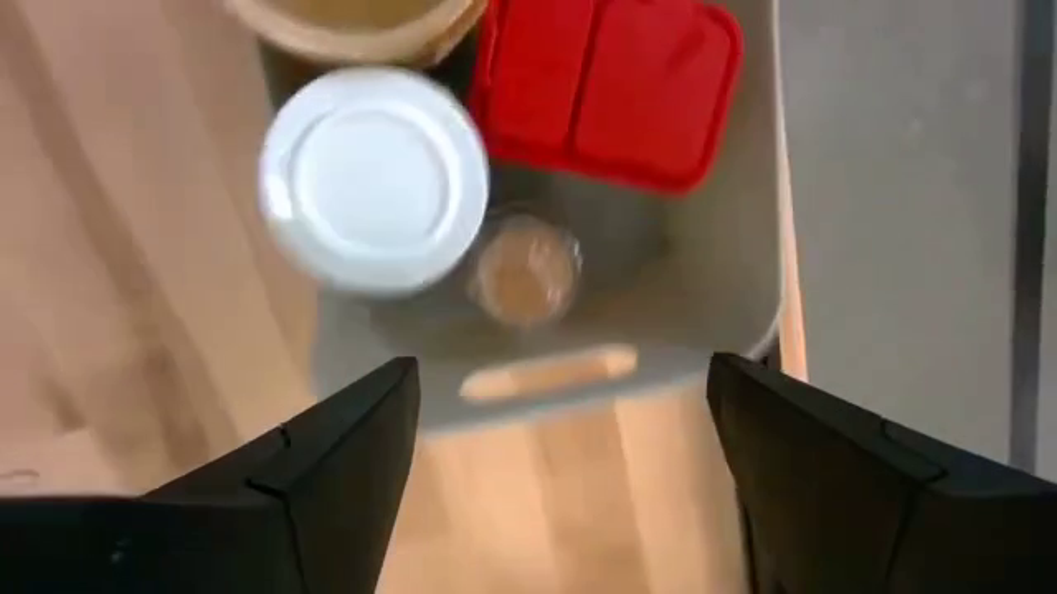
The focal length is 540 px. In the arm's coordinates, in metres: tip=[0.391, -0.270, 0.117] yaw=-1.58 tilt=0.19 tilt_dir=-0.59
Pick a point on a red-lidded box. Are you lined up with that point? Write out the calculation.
Red-lidded box: pixel (606, 73)
Spot straight below the gripper: (539, 316)
Error right in the picture ≈ 0.012 m
Error up in the picture ≈ 0.066 m
Picture right, in the arm's axes = (cos(yaw), sin(yaw)) = (cos(-1.58), sin(-1.58)) = (-0.009, -1.000)
Picture up, in the arm's axes = (-sin(yaw), cos(yaw)) = (1.000, -0.009)
Move = error right × picture right + error up × picture up = 0.012 × (-0.009, -1.000) + 0.066 × (1.000, -0.009) = (0.066, -0.013) m
New position = tip + move = (0.391, -0.270) + (0.066, -0.013) = (0.457, -0.283) m
Length of the move = √(0.066² + (-0.013)²) = 0.067 m
Lined up (within 0.02 m)? 0.067 ≥ 0.02, so no
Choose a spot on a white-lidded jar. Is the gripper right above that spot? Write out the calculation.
White-lidded jar: pixel (372, 155)
Spot straight below the gripper: (539, 316)
Error right in the picture ≈ -0.040 m
Error up in the picture ≈ 0.046 m
Picture right, in the arm's axes = (cos(yaw), sin(yaw)) = (cos(-1.58), sin(-1.58)) = (-0.009, -1.000)
Picture up, in the arm's axes = (-sin(yaw), cos(yaw)) = (1.000, -0.009)
Move = error right × picture right + error up × picture up = -0.040 × (-0.009, -1.000) + 0.046 × (1.000, -0.009) = (0.046, 0.040) m
New position = tip + move = (0.391, -0.270) + (0.046, 0.040) = (0.437, -0.230) m
Length of the move = √(0.046² + 0.040²) = 0.061 m
Lined up (within 0.02 m)? 0.061 ≥ 0.02, so no
